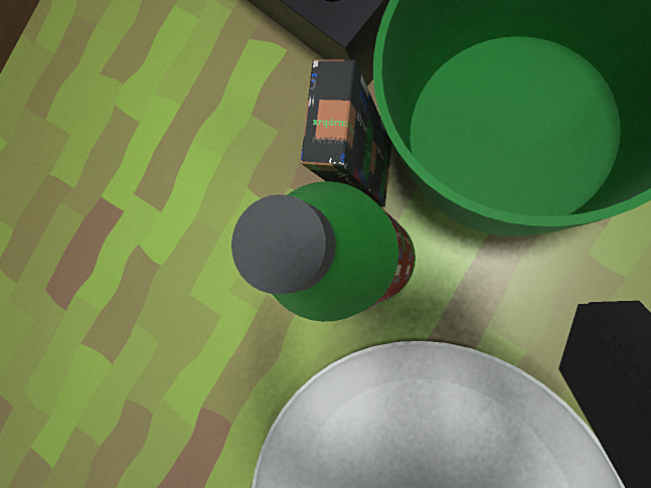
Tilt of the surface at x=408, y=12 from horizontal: 90 deg
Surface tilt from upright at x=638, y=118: 3 deg
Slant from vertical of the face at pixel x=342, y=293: 23 deg
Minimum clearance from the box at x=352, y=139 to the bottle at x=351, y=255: 0.006 m
